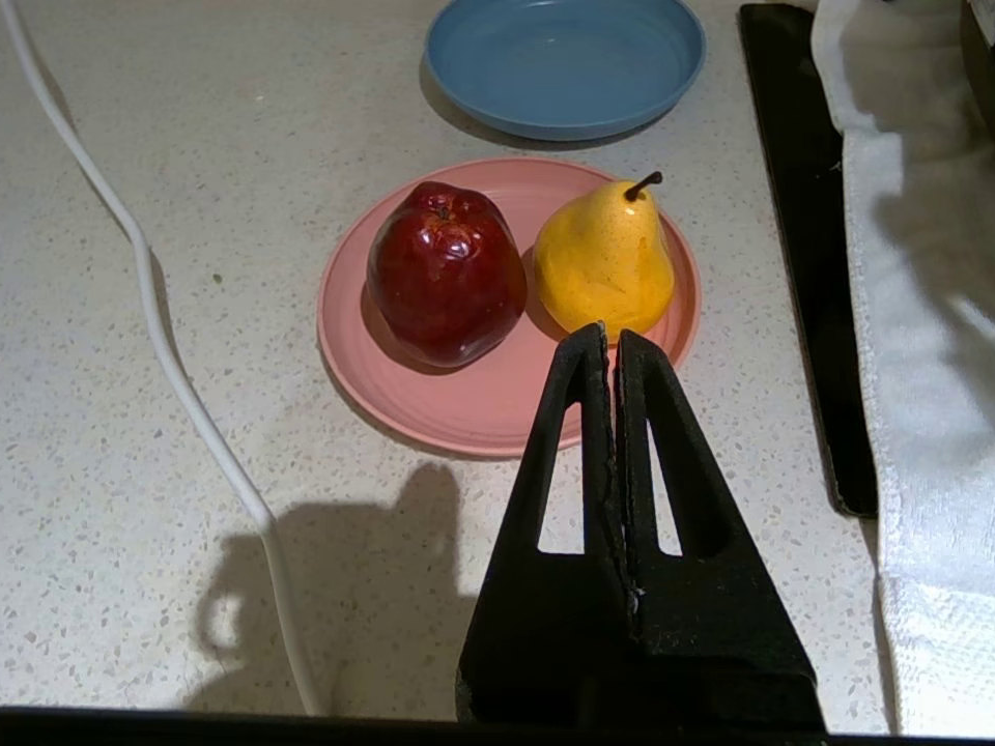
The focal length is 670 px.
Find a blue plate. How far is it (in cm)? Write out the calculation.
Pixel: (564, 70)
Endpoints: (430, 70), (699, 70)
Size in pixels = 699 − 430 = 269 px
True size ≈ 17.3 cm
Depth = focal length × true size ÷ size in pixels = 670 × 17.3 ÷ 269 = 43.1 cm
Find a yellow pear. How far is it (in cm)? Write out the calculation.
Pixel: (601, 252)
Endpoints: (534, 270), (667, 253)
Size in pixels = √((667 − 534)² + (270 − 253)²) = 134 px
True size ≈ 5.8 cm
Depth = focal length × true size ÷ size in pixels = 670 × 5.8 ÷ 134 = 29.0 cm
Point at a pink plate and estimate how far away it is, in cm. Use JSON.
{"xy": [463, 410], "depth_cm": 30.1}
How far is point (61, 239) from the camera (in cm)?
35.8
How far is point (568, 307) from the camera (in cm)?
29.7
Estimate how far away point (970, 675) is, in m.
0.249
